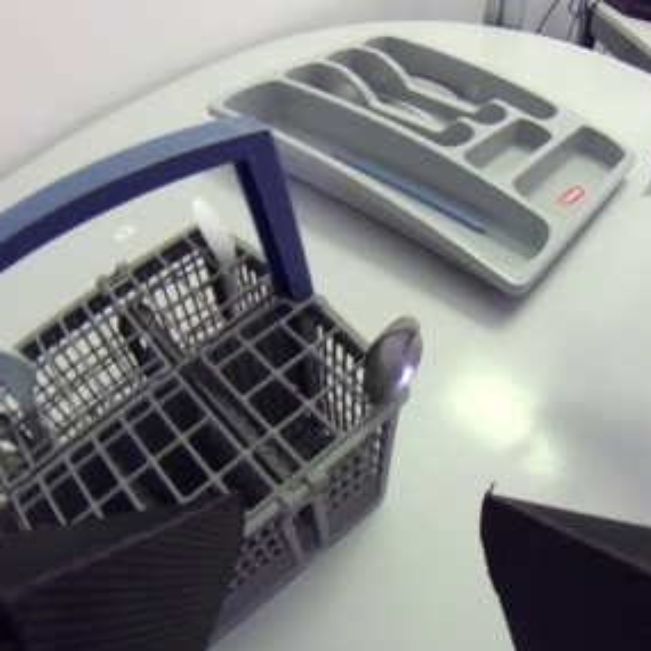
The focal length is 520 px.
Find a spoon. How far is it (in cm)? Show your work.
Position in the image: (391, 362)
Edges: (392, 323), (392, 396)
Apparent span = 396 − 323 = 73 px
True span ≈ 2.7 cm
Distance = focal length × true span / apparent span = 520 × 2.7 / 73 = 19.2 cm
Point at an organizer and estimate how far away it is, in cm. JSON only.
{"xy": [407, 145], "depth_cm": 42.9}
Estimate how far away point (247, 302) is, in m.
0.223
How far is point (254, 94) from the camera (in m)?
0.480
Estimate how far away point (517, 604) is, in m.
0.086
